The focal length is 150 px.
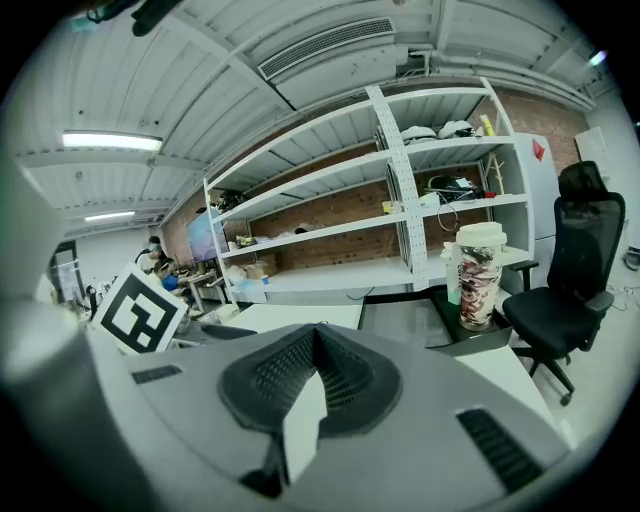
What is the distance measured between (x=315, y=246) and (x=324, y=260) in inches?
8.00

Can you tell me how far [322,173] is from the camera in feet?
3.24

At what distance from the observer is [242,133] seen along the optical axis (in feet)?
6.29

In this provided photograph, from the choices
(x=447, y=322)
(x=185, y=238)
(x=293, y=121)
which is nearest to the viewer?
(x=447, y=322)

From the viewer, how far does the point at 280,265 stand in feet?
6.84

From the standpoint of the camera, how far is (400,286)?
1.47m

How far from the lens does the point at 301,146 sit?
126.1 cm

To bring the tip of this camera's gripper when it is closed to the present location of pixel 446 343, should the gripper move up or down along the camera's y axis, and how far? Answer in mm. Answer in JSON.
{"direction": "down", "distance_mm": 120}

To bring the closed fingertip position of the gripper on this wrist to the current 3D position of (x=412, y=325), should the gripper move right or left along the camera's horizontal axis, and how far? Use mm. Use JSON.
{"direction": "right", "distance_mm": 225}

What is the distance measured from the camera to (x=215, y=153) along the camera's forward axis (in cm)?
215.3

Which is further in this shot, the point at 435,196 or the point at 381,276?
the point at 381,276

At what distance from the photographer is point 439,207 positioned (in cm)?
78.3

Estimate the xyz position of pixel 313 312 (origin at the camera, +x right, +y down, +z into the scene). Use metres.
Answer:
(-0.017, 0.206, 0.494)

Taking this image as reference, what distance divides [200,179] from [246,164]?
184.2 cm

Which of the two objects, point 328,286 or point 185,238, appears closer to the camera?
point 328,286

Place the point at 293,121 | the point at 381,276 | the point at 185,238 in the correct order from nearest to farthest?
the point at 381,276
the point at 293,121
the point at 185,238

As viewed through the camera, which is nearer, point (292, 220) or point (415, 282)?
point (415, 282)

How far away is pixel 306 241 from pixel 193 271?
2.43 m

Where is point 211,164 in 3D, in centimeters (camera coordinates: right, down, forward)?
(-187.3, -153.9, 209.9)

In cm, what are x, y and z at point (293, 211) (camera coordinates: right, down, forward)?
(-31.5, -51.4, 185.3)

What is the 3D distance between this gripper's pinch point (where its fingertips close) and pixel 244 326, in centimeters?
49.8

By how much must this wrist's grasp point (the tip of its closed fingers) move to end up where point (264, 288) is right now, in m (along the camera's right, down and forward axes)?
(-0.536, 0.312, 1.342)

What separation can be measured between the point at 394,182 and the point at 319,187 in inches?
29.13

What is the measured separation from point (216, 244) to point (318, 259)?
1.25 metres

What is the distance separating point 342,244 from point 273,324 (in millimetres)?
1358

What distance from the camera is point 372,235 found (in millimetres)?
1568

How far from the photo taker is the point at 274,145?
42.73 inches
